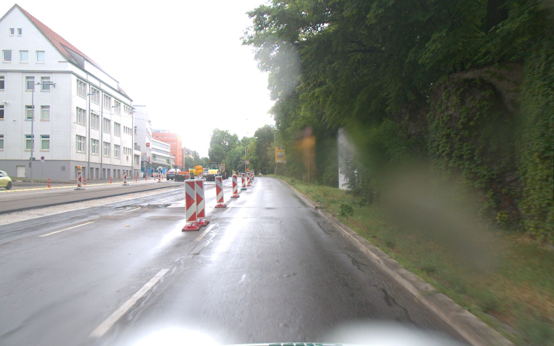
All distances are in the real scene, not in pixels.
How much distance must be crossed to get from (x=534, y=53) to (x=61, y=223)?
1273cm

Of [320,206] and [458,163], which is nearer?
[458,163]

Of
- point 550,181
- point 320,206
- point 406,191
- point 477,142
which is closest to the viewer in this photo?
point 550,181

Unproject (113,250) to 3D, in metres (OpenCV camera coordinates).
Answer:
(-3.30, 1.49, 9.13)

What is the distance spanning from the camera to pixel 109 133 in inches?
3101

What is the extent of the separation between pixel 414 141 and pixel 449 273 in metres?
9.81

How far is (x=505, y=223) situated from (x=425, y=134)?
566cm

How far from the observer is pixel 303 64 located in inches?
697

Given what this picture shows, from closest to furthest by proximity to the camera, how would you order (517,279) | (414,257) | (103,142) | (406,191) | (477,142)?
(517,279), (414,257), (477,142), (406,191), (103,142)

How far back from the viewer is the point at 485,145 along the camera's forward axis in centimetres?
1187

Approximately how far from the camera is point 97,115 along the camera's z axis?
240ft

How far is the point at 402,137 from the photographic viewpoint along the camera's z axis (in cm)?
1483

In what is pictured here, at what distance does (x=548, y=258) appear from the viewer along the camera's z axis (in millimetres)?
7636

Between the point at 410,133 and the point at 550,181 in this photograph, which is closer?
the point at 550,181

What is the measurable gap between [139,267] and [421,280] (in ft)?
14.2

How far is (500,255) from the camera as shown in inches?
293

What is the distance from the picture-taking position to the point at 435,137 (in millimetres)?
13679

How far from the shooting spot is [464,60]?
12902 mm

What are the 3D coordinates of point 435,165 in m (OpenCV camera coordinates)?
(4.47, -0.13, 13.52)

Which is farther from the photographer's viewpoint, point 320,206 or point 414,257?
point 320,206

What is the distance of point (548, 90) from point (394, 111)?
293 inches

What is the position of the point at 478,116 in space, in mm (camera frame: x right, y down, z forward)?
(5036, -1300, 11929)

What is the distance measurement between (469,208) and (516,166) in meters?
1.55
